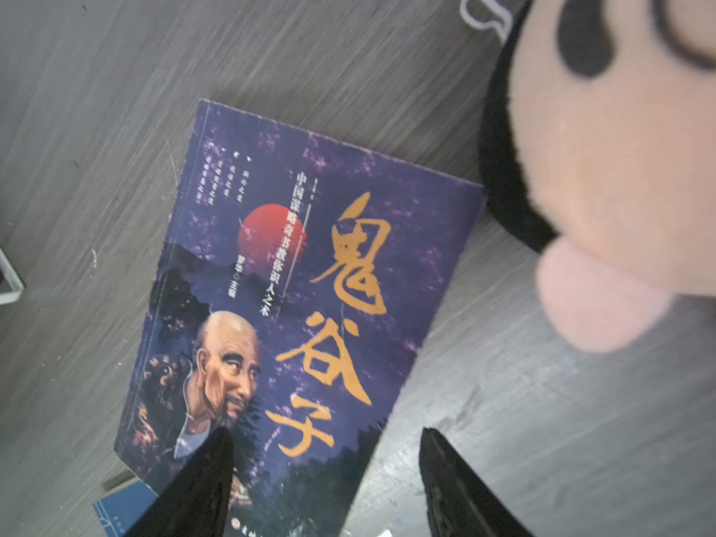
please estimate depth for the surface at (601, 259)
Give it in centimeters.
It's roughly 8.1 cm from the lens.

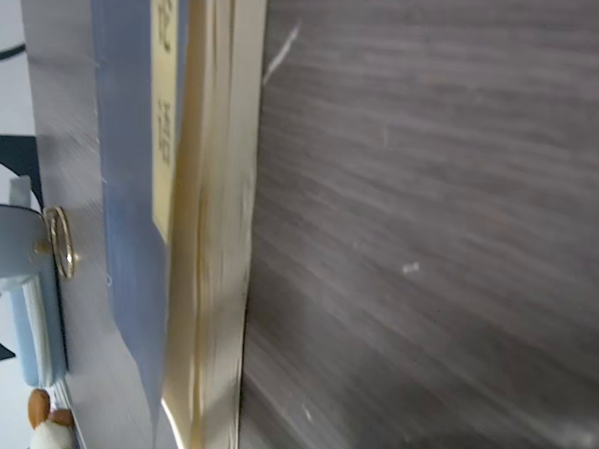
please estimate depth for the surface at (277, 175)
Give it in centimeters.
It's roughly 11.2 cm from the lens.

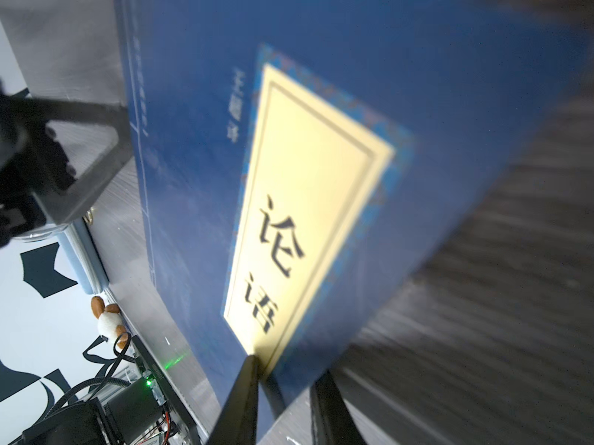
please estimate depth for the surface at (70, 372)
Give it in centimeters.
It's roughly 55.4 cm from the lens.

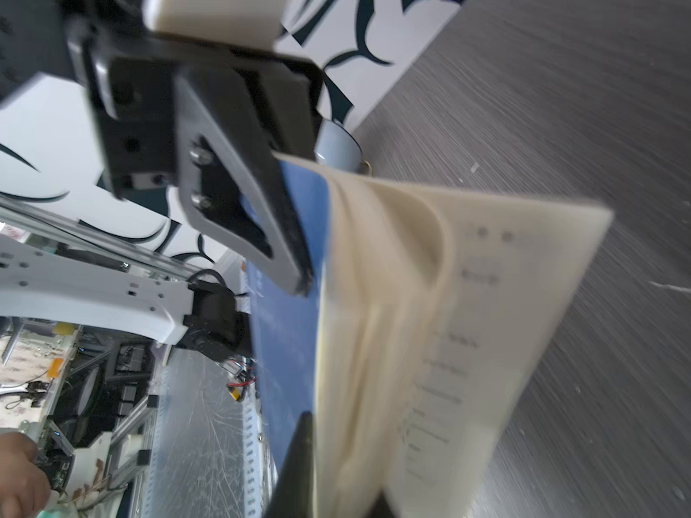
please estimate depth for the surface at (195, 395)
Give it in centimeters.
It's roughly 61.6 cm from the lens.

